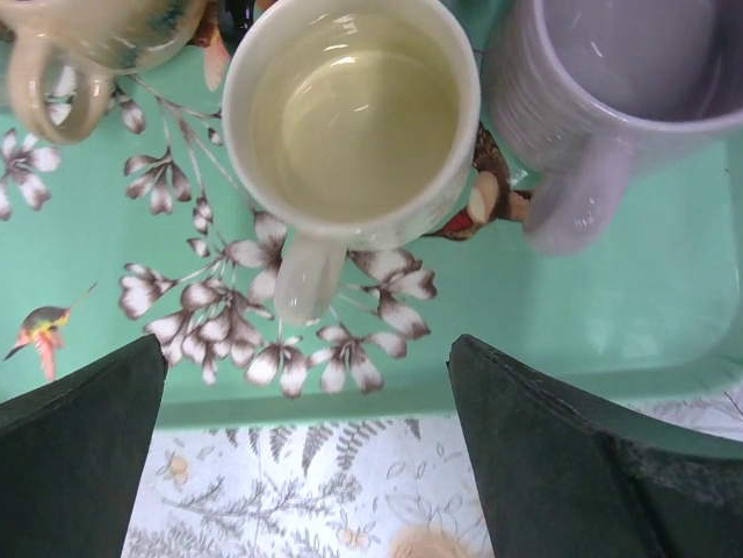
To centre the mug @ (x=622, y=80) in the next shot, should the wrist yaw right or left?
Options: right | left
right
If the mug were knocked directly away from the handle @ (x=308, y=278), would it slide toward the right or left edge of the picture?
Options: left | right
right
